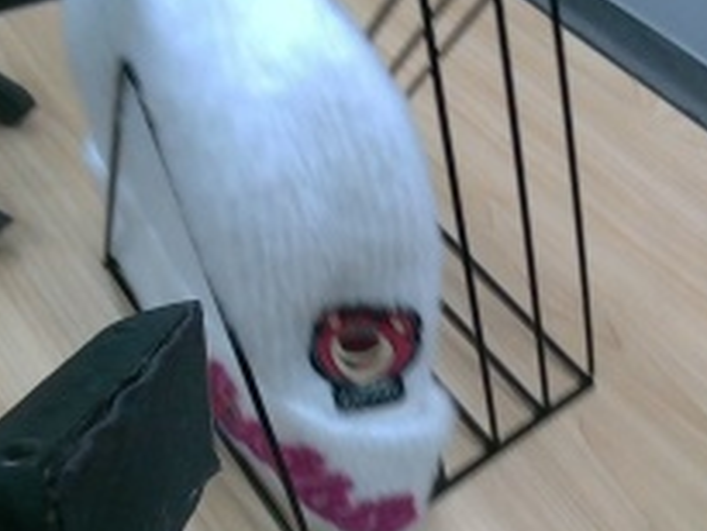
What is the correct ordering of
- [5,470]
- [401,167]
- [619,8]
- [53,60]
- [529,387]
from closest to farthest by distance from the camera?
1. [5,470]
2. [401,167]
3. [529,387]
4. [53,60]
5. [619,8]

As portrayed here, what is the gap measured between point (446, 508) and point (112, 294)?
0.619ft

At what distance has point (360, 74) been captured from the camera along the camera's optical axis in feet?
0.654

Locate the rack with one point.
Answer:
(522, 243)

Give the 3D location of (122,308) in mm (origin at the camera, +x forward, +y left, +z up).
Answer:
(370, 108, -21)

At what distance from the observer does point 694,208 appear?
43.4 cm

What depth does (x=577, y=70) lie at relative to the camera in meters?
0.516

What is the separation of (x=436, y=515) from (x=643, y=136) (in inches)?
11.66

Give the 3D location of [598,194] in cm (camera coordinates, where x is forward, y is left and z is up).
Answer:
(43.7, -14.7, 4.2)

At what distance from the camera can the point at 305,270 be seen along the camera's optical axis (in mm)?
219

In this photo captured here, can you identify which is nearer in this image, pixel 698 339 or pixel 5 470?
pixel 5 470

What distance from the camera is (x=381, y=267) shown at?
22.4cm

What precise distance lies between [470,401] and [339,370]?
11.9 cm

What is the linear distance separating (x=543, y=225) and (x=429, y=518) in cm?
18.6

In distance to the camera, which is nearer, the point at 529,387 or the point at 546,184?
the point at 529,387

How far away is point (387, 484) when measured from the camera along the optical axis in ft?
0.885

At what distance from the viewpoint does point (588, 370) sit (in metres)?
0.348

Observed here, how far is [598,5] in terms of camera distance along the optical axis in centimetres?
157.6

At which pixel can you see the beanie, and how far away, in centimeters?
[263, 153], 19.9 centimeters
